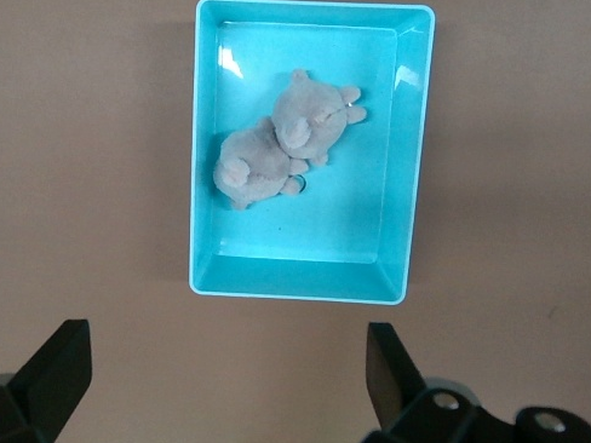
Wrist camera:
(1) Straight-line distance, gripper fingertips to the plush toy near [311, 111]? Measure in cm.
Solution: 38 cm
